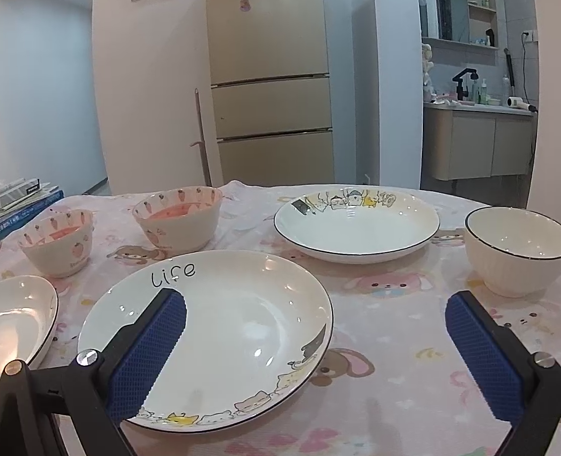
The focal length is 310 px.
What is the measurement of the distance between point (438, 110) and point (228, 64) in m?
1.07

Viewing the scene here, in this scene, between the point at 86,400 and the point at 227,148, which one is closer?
the point at 86,400

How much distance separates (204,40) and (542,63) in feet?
5.63

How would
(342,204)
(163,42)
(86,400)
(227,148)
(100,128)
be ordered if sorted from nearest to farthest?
(86,400) → (342,204) → (227,148) → (163,42) → (100,128)

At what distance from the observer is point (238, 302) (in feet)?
0.90

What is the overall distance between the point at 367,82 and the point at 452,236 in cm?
136.2

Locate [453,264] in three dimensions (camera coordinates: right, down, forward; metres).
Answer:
(0.187, 0.043, 0.299)

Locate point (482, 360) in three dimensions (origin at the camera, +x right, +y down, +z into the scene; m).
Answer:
(0.058, 0.041, 0.071)

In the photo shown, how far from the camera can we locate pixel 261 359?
212mm

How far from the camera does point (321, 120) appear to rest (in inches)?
51.20

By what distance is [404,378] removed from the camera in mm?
184

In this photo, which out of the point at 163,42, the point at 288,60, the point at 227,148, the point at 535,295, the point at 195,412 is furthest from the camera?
the point at 163,42

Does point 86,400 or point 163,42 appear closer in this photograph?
point 86,400

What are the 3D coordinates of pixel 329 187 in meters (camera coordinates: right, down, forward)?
(0.092, -0.076, 0.575)

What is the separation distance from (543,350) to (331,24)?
1906mm

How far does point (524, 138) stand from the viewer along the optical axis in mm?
1393

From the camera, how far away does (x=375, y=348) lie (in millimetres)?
216

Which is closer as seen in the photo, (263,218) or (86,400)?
(86,400)

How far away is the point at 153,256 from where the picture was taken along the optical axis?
38.1cm

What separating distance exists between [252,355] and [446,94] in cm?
199.3

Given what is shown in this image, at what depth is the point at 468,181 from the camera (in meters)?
1.93

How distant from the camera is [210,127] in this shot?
1.56 m

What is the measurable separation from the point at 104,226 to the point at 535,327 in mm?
607
